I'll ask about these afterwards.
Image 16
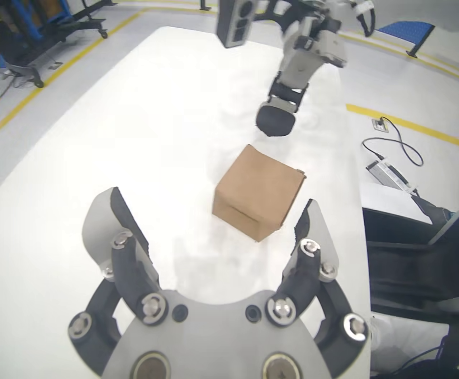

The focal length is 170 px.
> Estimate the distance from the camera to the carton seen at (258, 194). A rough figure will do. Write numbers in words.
Nineteen centimetres.
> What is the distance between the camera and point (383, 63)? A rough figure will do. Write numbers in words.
One hundred seventy-eight centimetres.
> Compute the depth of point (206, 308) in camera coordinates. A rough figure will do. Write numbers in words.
Six centimetres.
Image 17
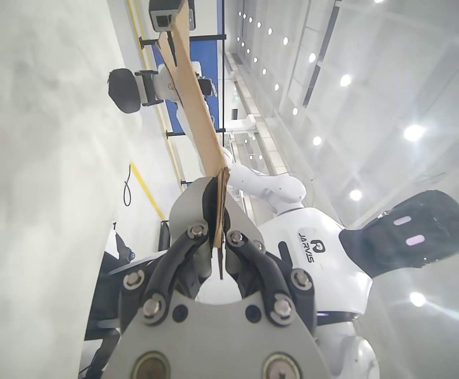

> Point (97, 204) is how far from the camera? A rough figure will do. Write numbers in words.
Thirty-four centimetres.
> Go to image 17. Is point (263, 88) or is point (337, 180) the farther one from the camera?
Point (263, 88).
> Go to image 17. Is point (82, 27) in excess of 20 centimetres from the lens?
Yes.
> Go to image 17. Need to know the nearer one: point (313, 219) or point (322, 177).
Point (313, 219).
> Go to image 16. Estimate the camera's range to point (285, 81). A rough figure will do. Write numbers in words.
Twenty-three centimetres.
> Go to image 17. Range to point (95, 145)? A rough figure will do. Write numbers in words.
Thirty-four centimetres.
